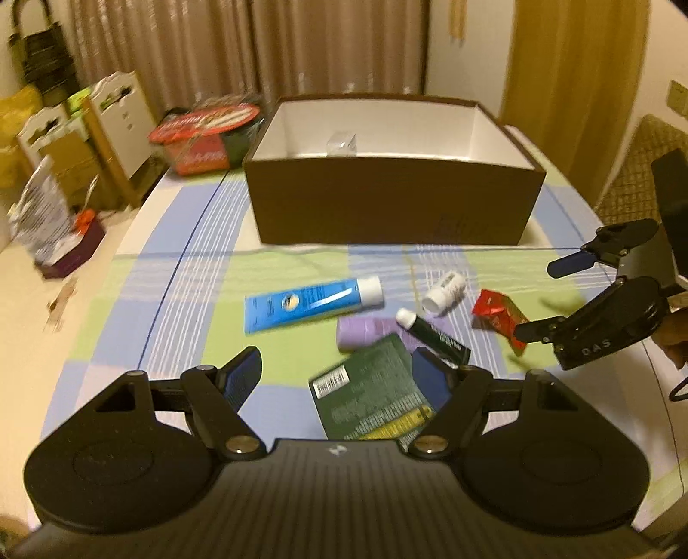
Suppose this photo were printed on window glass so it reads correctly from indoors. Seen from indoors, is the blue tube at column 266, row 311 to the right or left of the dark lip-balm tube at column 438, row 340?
left

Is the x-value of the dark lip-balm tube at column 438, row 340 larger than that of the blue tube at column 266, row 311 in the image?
yes

